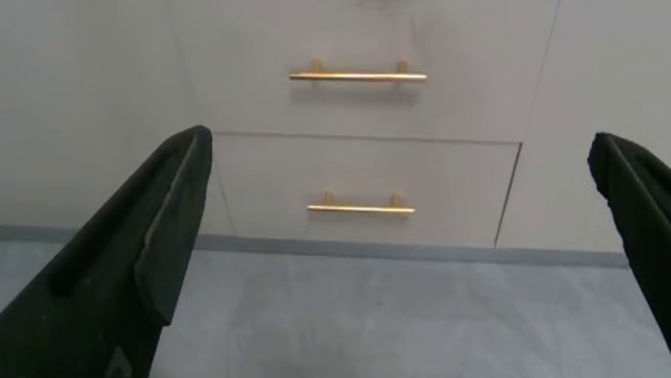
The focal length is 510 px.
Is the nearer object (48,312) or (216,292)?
(48,312)

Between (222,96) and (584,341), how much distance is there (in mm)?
618

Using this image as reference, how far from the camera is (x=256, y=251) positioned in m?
0.898

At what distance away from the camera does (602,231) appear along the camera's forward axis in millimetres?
687

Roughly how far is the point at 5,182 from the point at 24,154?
0.084 meters

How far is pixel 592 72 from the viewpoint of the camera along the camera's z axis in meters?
0.509

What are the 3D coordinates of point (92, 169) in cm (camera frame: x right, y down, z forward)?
(-33.7, -2.8, 71.9)

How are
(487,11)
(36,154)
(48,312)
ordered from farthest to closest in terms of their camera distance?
(36,154) > (487,11) > (48,312)

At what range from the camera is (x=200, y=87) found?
0.587 m

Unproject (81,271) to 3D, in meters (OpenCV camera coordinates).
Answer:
(-0.044, 0.014, 0.091)

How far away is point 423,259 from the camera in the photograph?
2.788ft

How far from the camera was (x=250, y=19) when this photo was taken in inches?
20.23

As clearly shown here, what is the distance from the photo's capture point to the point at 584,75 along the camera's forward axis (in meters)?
0.513

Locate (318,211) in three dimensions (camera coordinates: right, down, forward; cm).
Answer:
(-2.3, 3.2, 71.8)

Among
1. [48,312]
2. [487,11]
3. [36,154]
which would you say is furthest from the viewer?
[36,154]

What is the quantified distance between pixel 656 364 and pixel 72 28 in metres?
0.869

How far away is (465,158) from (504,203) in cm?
9.9

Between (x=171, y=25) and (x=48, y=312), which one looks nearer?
(x=48, y=312)

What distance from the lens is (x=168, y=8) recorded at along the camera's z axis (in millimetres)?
518

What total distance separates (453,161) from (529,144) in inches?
3.67

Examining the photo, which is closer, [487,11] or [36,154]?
[487,11]

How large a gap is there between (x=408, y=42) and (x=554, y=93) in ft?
0.569

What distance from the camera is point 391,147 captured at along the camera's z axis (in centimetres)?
61.5
